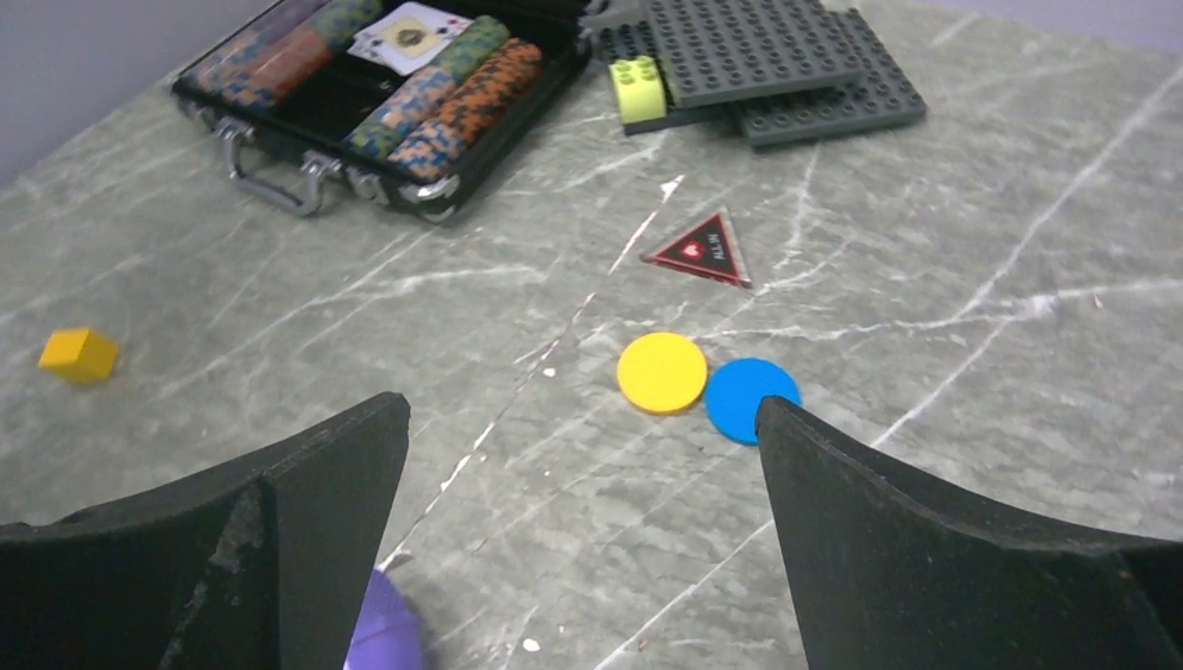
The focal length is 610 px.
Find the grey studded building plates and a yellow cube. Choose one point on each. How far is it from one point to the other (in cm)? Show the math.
Grey studded building plates: at (781, 64), depth ≈ 40.2 cm
Yellow cube: at (77, 352), depth ≈ 36.8 cm
Difference in the image plane ≈ 48.1 cm
Depth difference = 40.2 - 36.8 = 3.4 cm
Straight-line distance = sqrt(difference in the image plane^2 + depth difference^2) = sqrt(48.1^2 + 3.4^2) = 48.2 cm
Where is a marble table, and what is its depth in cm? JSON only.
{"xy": [977, 251], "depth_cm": 36.7}
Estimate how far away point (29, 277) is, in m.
0.44
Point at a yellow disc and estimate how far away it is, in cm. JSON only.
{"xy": [660, 373], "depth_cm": 34.0}
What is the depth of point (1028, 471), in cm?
29.5
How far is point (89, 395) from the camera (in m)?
0.38
